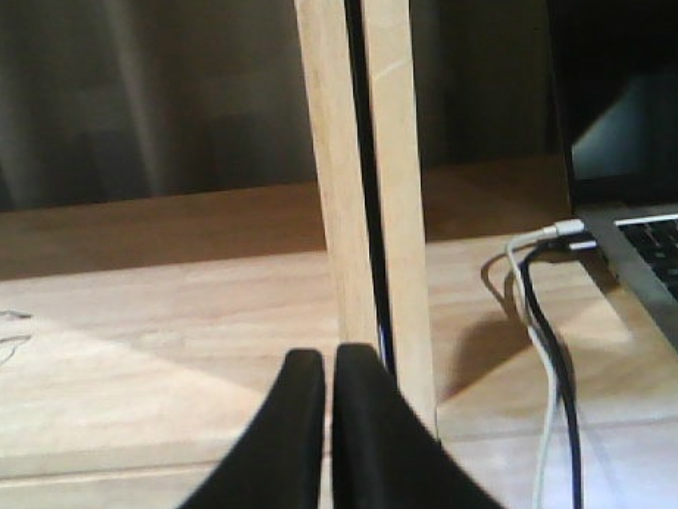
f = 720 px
Measure how much further back the point at (x=156, y=264) is relative to the point at (x=609, y=465). Reply in plain English.
Estimated 0.142 meters.
camera to the point at (x=568, y=261) distance pls
Reply in plain English.
Approximately 0.469 meters.
Estimate depth: the point at (x=302, y=233). Reply in plain English.
Maybe 0.544 meters.
